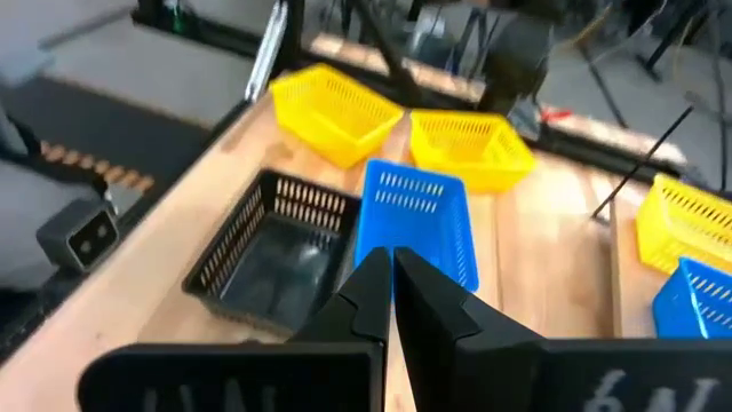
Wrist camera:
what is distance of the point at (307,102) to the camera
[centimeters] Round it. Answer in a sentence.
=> Measured from the camera, the point at (307,102) is 55 cm away.
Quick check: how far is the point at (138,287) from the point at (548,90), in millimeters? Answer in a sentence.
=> A string stretched from the point at (138,287) to the point at (548,90) would measure 3031 mm.
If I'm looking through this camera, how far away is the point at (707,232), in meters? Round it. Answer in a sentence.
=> In this image, the depth of the point at (707,232) is roughly 0.43 m.
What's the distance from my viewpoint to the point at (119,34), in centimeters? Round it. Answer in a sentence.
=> Relative to the camera, the point at (119,34) sits at a depth of 209 cm.
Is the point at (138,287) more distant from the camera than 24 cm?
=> Yes
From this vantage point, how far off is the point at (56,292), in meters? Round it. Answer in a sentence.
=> The camera is separated from the point at (56,292) by 0.30 m.
